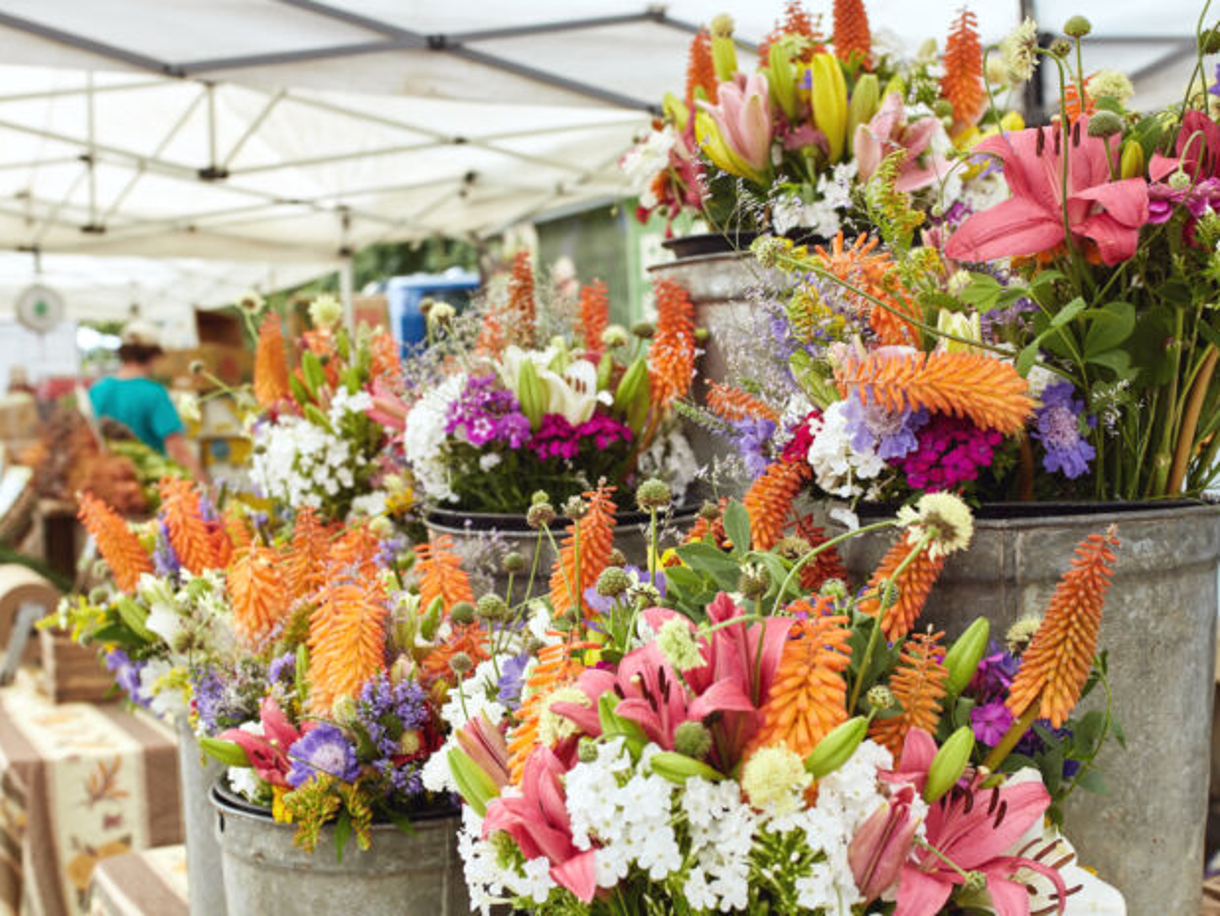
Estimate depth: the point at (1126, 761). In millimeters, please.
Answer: ~1582mm
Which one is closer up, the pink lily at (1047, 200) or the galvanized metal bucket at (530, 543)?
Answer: The pink lily
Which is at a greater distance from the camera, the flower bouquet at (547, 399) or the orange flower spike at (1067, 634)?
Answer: The flower bouquet
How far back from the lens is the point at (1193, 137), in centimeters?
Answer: ~148.6cm
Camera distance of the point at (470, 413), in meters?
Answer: ~1.960m
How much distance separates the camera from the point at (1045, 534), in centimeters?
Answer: ~153.2cm
